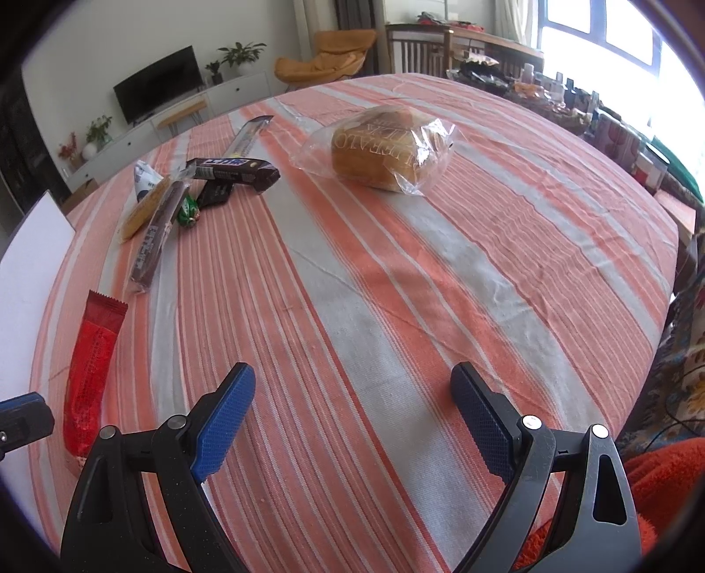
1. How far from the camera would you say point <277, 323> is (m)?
about 0.141m
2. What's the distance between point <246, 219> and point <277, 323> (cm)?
about 10.3cm
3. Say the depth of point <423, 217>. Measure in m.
about 0.179m
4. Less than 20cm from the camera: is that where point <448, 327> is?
yes
